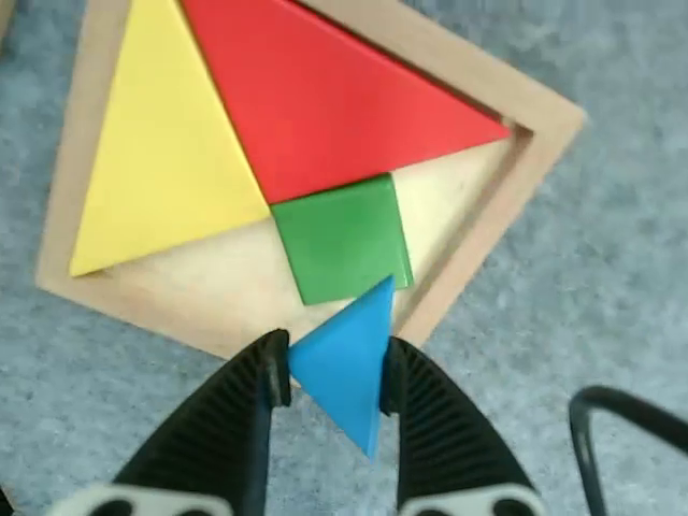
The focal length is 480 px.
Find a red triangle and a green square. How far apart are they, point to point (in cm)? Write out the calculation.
Red triangle: at (334, 97), depth ≈ 12.1 cm
Green square: at (342, 240), depth ≈ 14.0 cm
Gap in the image plane ≈ 3.5 cm
Depth gap = 14.0 − 12.1 = 1.9 cm
Total distance = √(gap in the image plane² + depth gap²) = √(3.5² + 1.9²) = 4.0 cm
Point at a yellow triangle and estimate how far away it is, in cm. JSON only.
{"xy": [162, 161], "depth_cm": 13.2}
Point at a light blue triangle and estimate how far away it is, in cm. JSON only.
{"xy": [342, 367], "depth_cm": 11.3}
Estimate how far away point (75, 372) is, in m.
0.180
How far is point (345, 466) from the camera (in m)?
0.202
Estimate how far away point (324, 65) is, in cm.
11.8
